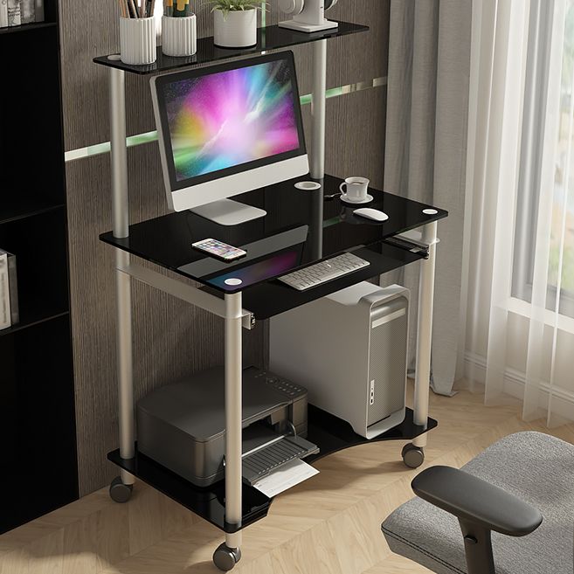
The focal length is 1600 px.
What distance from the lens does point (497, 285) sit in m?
5.40

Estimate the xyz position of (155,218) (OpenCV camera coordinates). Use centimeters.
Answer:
(-37, -19, 453)

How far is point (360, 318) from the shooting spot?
15.1 feet

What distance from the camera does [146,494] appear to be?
187 inches

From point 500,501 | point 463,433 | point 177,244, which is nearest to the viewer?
point 500,501

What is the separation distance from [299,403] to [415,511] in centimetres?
152

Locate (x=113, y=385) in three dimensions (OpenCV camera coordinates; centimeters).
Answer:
(-51, 29, 471)

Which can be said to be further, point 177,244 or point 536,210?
point 536,210

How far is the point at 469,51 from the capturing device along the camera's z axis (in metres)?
5.03

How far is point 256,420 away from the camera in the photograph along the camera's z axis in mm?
4558

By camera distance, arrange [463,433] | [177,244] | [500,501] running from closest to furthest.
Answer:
[500,501] < [177,244] < [463,433]

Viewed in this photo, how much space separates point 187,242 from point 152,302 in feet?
1.73

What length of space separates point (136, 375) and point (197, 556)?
681 millimetres

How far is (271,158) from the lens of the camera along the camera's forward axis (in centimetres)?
455

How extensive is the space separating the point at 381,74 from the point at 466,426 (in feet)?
3.99

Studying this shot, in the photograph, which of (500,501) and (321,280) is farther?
(321,280)

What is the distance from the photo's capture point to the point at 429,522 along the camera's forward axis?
126 inches

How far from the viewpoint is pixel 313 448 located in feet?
15.3

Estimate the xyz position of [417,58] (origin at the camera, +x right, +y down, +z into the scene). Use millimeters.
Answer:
(423, -744, 5197)

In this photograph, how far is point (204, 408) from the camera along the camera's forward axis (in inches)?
181

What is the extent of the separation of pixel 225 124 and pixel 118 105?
13.8 inches

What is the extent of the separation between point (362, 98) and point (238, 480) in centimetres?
166
